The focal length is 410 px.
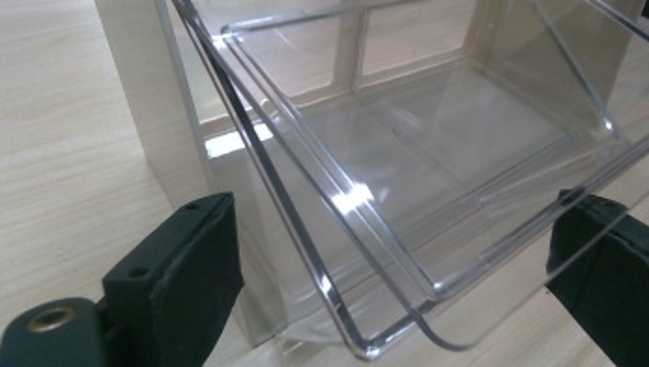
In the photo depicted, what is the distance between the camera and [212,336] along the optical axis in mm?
84

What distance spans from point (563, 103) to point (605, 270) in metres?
0.249

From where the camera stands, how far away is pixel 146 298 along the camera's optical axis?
6.5cm

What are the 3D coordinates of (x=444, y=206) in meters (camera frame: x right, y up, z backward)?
(0.064, -0.013, -0.214)

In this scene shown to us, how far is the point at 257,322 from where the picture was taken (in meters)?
0.161

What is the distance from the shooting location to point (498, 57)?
310 millimetres

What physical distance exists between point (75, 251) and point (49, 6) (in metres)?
0.245

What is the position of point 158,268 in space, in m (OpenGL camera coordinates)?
(-0.027, -0.014, -0.068)

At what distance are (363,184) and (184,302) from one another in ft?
0.510

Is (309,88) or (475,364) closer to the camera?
(475,364)

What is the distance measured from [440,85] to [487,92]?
0.035 m

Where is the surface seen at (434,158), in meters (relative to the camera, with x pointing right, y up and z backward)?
(0.066, 0.015, -0.239)

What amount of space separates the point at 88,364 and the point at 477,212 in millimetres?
196

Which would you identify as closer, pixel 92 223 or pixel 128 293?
pixel 128 293

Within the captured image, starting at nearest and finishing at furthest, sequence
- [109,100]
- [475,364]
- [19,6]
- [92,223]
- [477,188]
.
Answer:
[475,364]
[92,223]
[477,188]
[109,100]
[19,6]

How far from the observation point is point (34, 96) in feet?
0.824

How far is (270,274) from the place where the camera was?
17.7 centimetres

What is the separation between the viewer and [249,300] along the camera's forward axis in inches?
6.41

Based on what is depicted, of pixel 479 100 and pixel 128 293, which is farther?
pixel 479 100

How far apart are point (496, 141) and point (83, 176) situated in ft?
0.777

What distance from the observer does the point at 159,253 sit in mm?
72

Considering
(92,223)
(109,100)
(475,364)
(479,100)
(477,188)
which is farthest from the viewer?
(479,100)

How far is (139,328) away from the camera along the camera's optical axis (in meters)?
0.066
